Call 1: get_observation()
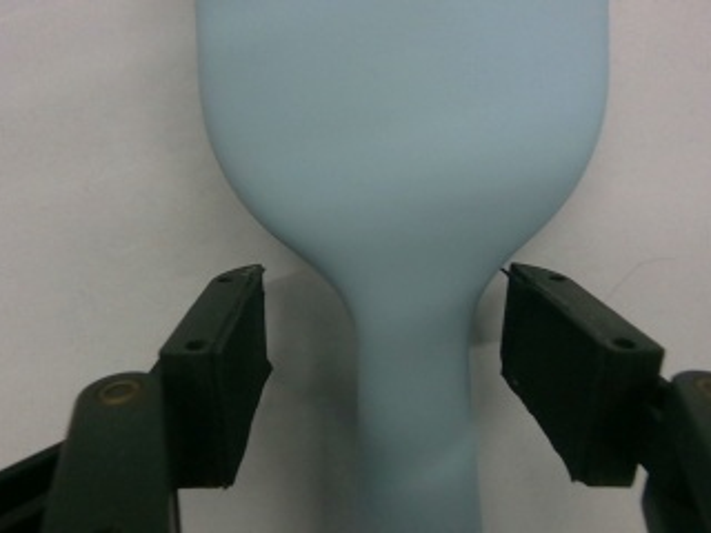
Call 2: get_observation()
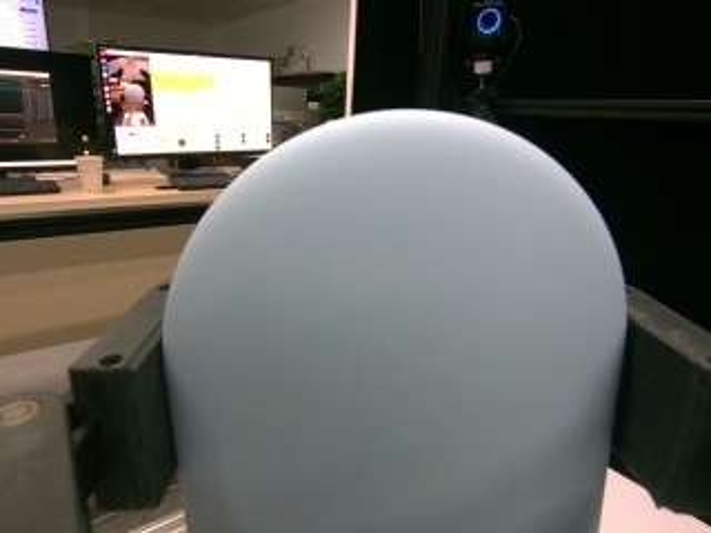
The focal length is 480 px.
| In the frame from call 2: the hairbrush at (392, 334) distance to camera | 68 millimeters |
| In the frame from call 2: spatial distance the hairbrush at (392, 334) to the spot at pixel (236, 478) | 33 millimeters |
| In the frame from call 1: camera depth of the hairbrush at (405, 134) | 73 millimeters |
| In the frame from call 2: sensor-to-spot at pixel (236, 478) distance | 73 millimeters |
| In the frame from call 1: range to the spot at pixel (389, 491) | 81 millimeters |
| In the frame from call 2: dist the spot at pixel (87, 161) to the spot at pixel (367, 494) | 1572 millimeters |
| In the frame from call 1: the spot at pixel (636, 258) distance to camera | 115 millimeters |
